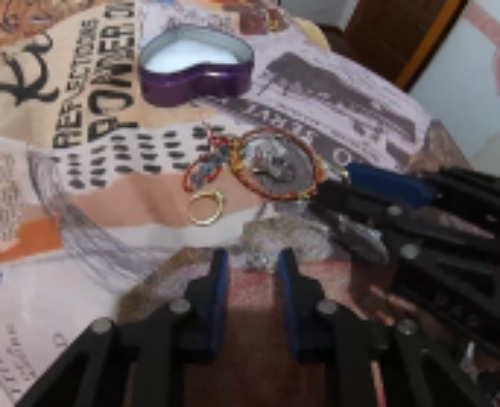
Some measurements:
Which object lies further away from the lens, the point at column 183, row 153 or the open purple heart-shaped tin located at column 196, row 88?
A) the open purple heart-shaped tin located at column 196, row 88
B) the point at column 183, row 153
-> A)
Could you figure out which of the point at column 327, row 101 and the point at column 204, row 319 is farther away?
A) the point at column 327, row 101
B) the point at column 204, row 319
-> A)
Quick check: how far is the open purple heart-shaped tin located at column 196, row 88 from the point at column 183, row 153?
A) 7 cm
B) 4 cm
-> A)
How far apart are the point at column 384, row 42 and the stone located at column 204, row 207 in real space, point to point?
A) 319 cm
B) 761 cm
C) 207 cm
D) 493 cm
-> C)
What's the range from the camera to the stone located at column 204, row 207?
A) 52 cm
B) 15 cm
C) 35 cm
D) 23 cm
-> B)
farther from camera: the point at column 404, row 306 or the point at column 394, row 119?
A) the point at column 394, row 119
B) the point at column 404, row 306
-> A)
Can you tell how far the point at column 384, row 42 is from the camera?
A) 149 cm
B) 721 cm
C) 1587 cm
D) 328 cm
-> A)
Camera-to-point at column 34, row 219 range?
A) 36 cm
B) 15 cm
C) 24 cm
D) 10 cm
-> D)
